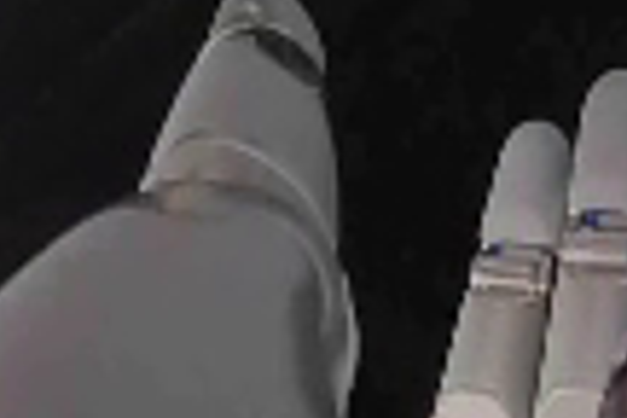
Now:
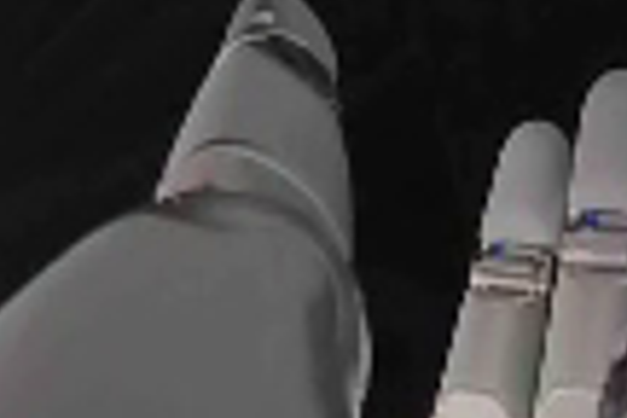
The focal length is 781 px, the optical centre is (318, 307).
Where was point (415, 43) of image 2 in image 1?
[453, 100]
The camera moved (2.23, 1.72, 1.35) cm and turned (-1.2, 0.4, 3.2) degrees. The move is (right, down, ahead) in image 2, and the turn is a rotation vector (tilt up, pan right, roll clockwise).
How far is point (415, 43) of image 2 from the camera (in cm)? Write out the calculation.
Same point in image 1: (453, 100)
Lens distortion: too large to triangulate
Depth by eye ~ 66.8 cm
